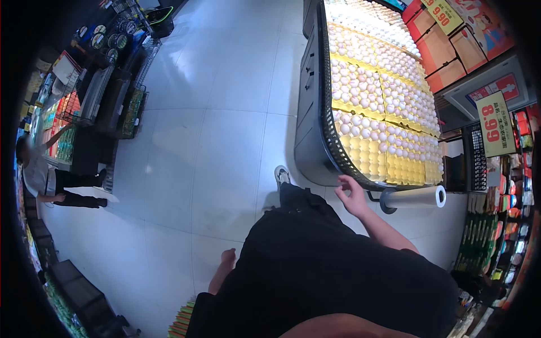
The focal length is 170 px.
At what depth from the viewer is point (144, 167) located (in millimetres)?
1470

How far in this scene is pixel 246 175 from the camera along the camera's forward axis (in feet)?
5.105

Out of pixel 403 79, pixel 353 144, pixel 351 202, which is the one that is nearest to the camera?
pixel 351 202

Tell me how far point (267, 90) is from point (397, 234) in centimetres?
162.0

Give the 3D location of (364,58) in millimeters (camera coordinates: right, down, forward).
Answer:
(454, -610, 720)

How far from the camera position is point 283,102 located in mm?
1615

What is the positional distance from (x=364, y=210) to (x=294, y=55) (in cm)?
187.7

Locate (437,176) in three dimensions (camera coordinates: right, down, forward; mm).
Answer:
(915, 36, 705)

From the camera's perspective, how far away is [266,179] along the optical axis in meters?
1.551

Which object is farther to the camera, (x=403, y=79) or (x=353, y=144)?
(x=403, y=79)

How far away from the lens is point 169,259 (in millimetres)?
1507

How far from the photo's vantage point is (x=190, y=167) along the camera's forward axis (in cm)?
152.0

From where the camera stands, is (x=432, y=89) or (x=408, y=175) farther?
(x=432, y=89)

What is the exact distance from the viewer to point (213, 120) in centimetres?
155.2

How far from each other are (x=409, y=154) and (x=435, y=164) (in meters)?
0.276

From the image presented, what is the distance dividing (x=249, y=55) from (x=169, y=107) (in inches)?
41.38

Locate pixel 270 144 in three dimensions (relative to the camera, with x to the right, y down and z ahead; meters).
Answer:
(-0.093, -0.238, 1.573)

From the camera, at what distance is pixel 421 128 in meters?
0.715

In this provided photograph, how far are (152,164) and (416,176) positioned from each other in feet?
7.313

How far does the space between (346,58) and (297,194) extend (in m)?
0.730

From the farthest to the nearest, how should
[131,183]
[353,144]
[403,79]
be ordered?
[131,183] → [403,79] → [353,144]

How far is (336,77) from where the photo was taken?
0.665m
